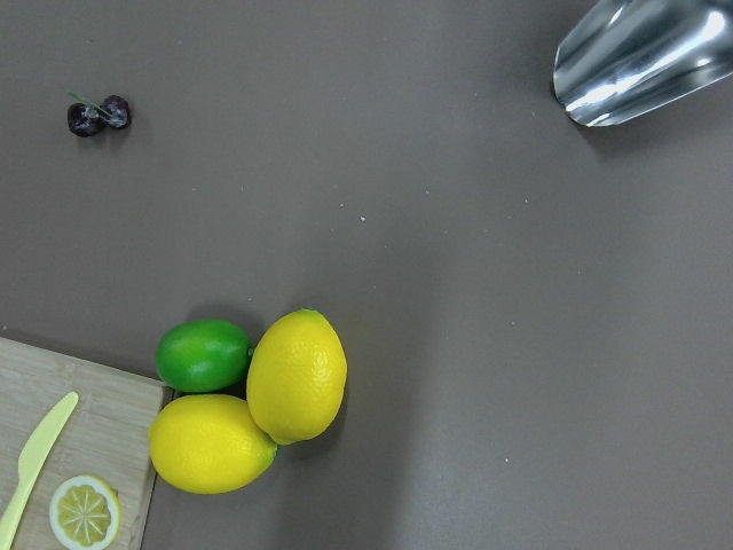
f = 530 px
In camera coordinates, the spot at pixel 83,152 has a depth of 450 millimetres.
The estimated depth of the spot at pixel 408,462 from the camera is 382 millimetres.
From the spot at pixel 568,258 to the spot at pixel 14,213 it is 458 millimetres.
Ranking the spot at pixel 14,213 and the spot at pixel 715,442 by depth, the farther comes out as the spot at pixel 14,213.
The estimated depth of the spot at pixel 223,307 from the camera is 416 millimetres.
